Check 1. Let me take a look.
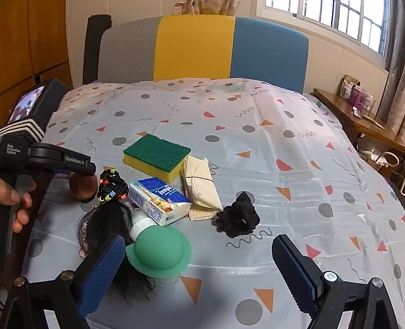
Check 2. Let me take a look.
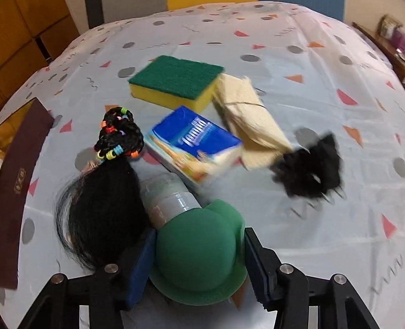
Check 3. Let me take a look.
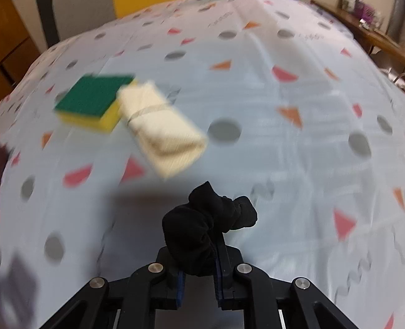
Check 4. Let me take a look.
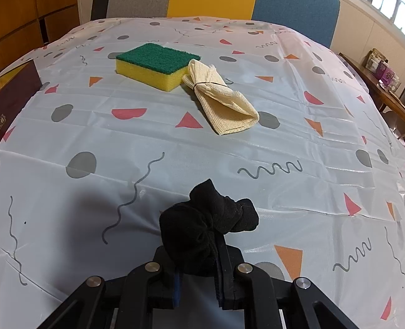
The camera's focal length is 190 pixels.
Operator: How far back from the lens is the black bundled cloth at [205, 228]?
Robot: 8.2 cm
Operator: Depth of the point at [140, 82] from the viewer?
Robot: 22.4 cm
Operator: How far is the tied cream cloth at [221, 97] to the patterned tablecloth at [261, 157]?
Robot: 6.7 cm
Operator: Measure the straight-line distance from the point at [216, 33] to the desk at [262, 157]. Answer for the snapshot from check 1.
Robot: 72.9 cm
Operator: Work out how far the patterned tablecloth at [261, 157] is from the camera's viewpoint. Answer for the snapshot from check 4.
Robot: 17.1 cm
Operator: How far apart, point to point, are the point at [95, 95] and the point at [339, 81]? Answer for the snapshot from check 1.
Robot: 142.9 cm
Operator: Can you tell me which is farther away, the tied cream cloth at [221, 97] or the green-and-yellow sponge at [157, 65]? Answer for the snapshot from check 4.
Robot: the green-and-yellow sponge
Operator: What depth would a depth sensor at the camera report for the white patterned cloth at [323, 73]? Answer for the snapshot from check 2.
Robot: 23.5 cm
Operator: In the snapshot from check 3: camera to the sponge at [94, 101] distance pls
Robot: 17.9 cm
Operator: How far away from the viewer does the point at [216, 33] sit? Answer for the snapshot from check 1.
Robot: 75.8 cm
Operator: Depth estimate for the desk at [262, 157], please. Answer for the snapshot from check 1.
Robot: 37.2 cm
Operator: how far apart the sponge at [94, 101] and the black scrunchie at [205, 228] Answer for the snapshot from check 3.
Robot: 18.5 cm
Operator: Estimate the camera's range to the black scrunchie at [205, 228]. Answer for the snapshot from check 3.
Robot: 8.3 cm
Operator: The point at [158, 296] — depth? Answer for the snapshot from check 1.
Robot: 16.3 cm
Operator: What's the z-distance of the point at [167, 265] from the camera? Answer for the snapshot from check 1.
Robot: 17.4 cm
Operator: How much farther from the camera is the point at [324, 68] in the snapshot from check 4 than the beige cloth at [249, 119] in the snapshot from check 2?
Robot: 15.3 cm
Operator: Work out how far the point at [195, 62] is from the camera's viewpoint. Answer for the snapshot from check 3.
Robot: 23.9 cm
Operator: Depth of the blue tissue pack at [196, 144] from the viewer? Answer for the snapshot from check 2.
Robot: 15.2 cm
